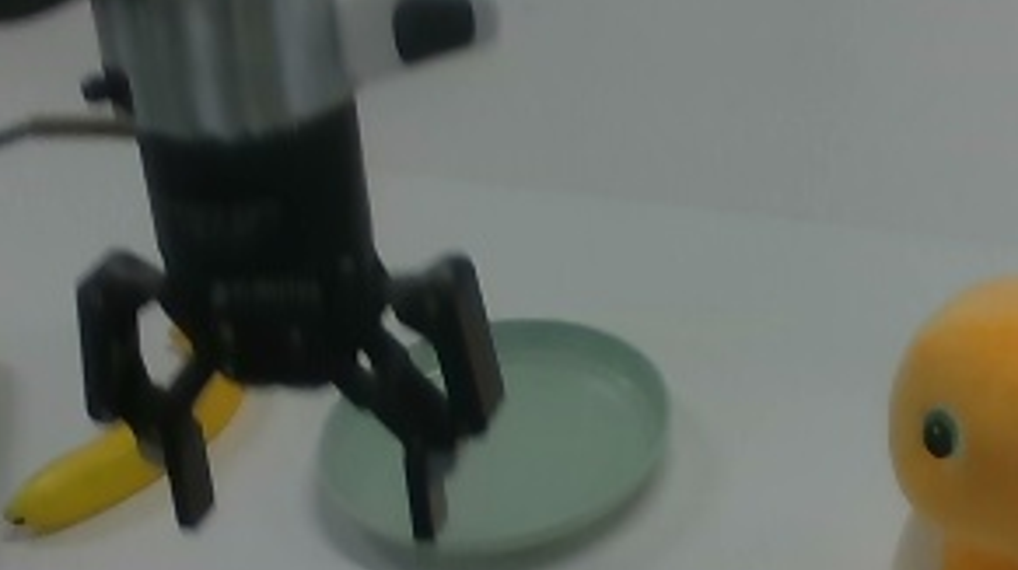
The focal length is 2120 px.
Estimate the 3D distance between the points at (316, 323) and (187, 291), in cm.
4.9
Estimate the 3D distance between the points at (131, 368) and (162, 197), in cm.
10.5
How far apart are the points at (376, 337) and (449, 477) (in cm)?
5.6
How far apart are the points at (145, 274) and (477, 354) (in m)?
0.12
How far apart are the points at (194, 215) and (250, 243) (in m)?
0.02
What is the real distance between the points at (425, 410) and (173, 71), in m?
0.16
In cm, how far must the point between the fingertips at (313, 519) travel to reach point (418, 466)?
5.8
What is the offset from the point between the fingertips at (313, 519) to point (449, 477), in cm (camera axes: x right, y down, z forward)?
5.1, -1.8, -2.7
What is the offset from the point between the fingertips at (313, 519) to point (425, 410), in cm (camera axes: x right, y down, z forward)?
4.3, -4.2, -3.8
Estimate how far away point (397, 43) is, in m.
0.70
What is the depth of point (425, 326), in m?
0.72
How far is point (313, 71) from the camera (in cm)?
67.8
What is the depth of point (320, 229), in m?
0.70
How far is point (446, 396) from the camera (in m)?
0.73
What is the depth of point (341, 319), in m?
0.73
